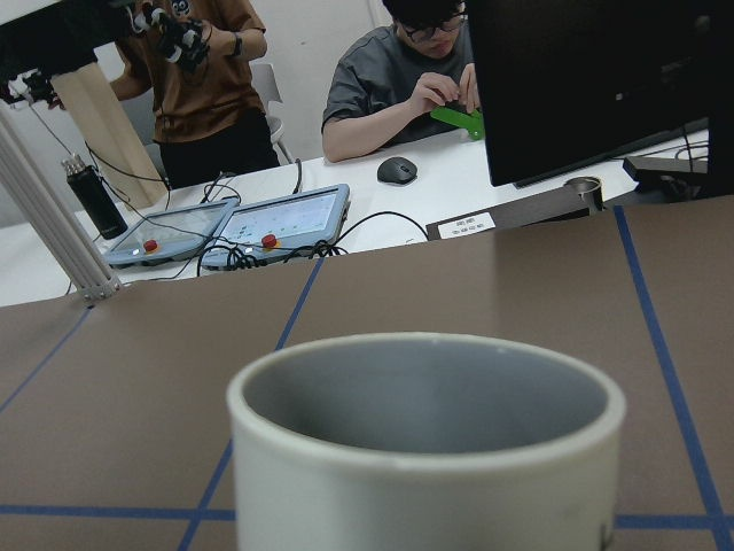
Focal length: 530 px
depth to the spot at column 16, row 320 - 0.90 metres
depth to the spot at column 195, row 235 - 1.18 metres
estimated depth of the spot at column 528, row 420 - 0.11 metres
the spot at column 341, row 82 distance to camera - 1.44 metres
camera range to the spot at column 362, row 88 - 1.43 metres
point-to-point distance the spot at column 341, row 82–the spot at column 528, row 420 - 1.45 metres
sensor-to-spot at column 345, row 282 distance - 0.71 metres
